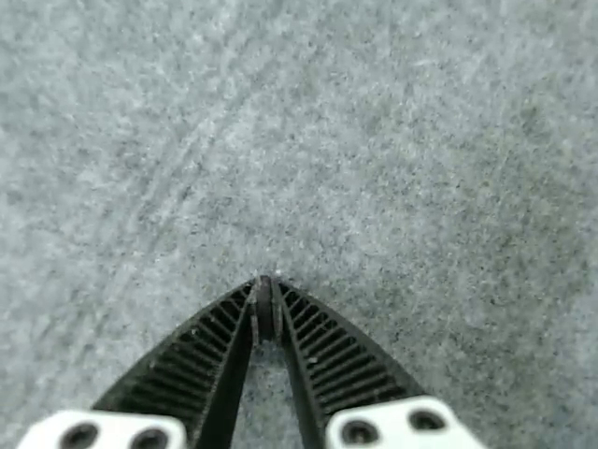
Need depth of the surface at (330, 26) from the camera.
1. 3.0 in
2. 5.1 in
2
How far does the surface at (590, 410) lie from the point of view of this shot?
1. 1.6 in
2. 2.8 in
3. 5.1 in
3
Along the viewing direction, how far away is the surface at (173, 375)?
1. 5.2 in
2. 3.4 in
2
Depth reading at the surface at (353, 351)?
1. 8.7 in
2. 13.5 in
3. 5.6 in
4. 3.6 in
4
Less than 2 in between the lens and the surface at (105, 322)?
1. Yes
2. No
2
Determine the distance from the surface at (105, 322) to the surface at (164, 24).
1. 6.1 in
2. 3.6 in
2
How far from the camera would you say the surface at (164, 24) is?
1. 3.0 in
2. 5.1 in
2
